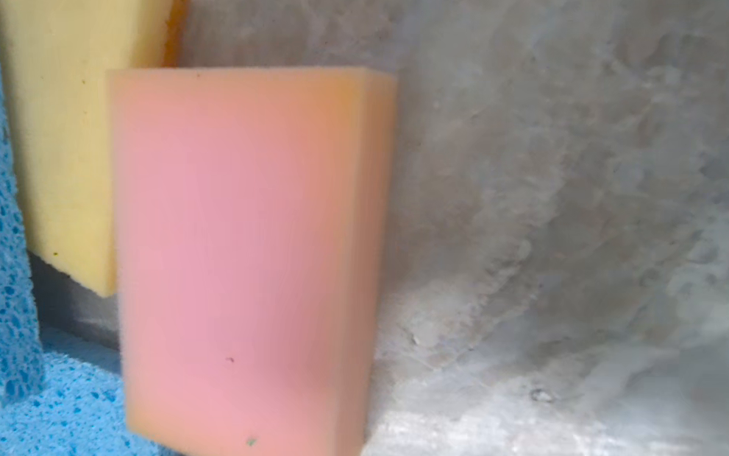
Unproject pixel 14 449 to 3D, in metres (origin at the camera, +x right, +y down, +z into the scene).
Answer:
(-0.155, 0.091, 0.190)

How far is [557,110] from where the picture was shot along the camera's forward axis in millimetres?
121

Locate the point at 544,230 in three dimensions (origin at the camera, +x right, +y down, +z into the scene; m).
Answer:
(0.041, 0.001, 0.125)

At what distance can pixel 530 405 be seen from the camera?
0.13m

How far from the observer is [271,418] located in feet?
0.41

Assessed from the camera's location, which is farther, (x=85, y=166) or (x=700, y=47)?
(x=85, y=166)

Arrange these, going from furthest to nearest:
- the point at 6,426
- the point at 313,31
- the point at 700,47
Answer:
1. the point at 6,426
2. the point at 313,31
3. the point at 700,47

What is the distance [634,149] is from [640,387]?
51mm

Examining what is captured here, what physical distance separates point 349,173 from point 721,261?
0.08m

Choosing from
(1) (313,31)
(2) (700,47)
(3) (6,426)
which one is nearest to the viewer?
(2) (700,47)

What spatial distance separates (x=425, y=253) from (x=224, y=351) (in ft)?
0.19

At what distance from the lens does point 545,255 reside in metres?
0.12

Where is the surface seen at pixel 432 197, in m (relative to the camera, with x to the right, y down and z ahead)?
(0.016, -0.007, 0.133)

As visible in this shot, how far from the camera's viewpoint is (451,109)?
0.13 meters

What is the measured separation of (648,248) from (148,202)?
0.12m

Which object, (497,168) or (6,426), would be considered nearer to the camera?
(497,168)

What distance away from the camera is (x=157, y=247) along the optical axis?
12.9 centimetres

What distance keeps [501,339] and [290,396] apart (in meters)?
0.06

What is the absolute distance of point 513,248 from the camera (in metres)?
0.13

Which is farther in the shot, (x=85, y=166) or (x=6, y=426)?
(x=6, y=426)

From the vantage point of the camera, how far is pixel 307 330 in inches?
4.60

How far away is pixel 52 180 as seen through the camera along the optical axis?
0.483ft

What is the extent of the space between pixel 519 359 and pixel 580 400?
0.053 ft
